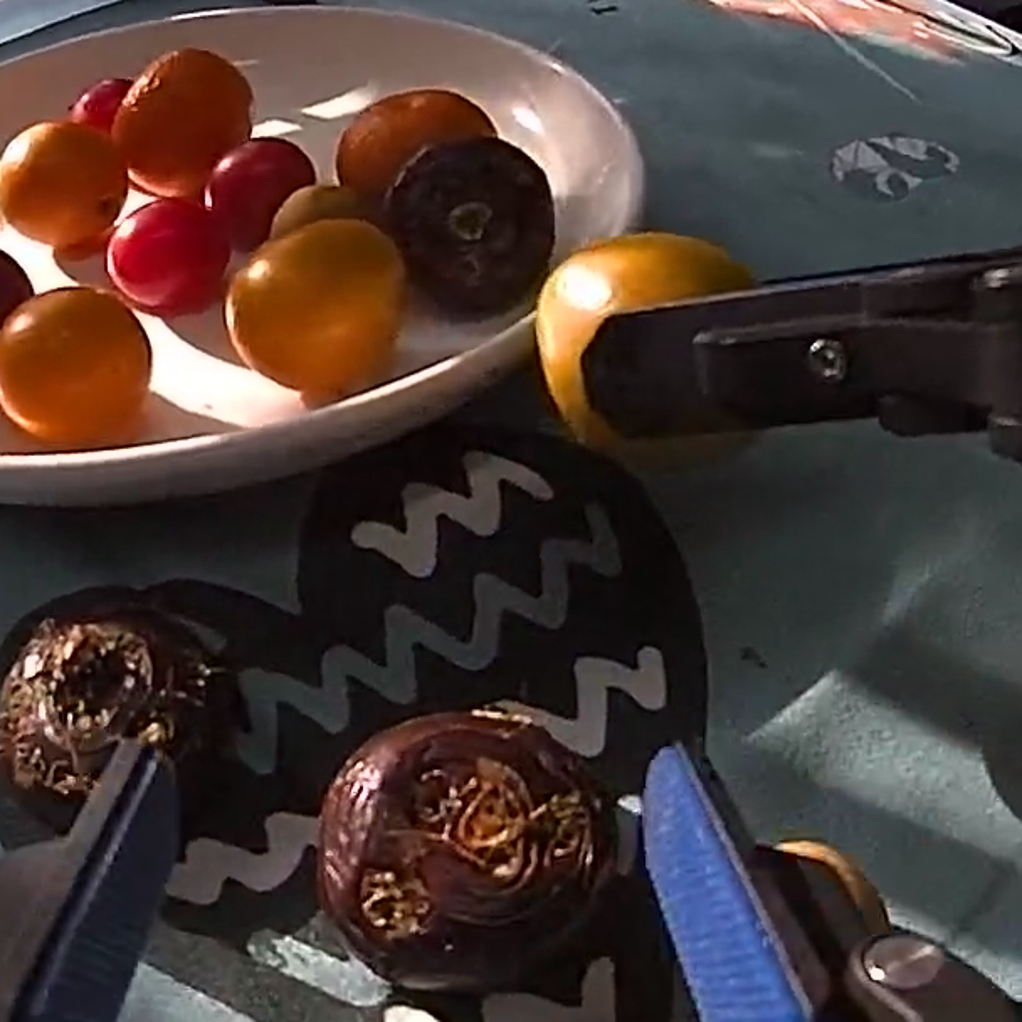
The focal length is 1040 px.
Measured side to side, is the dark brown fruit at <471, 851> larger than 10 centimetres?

no

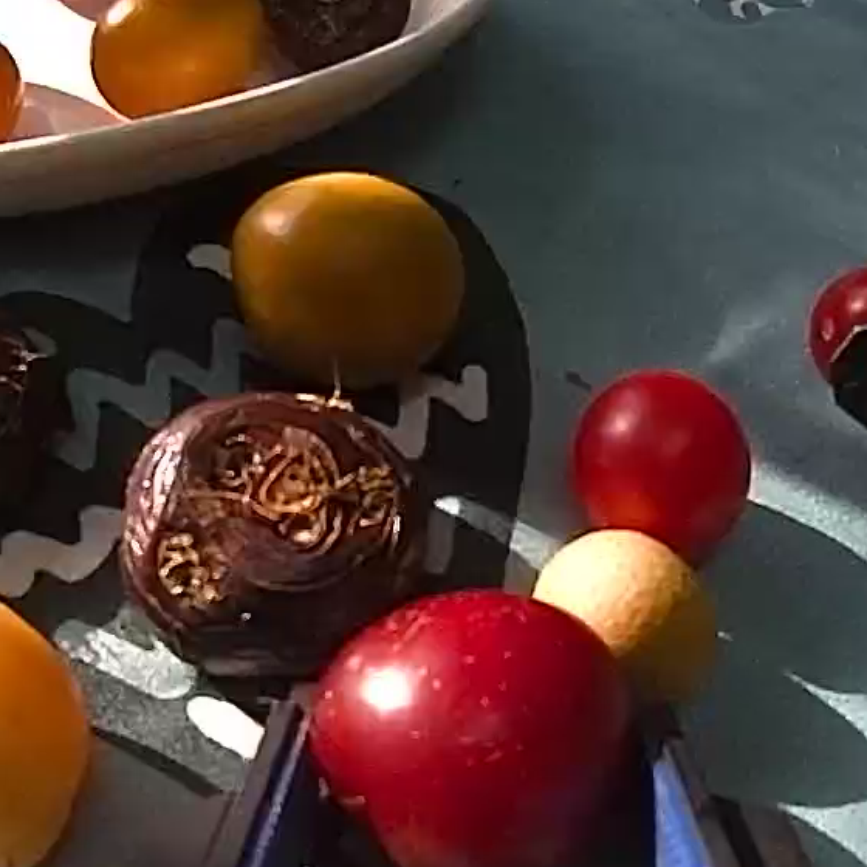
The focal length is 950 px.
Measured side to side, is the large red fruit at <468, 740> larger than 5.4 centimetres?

no

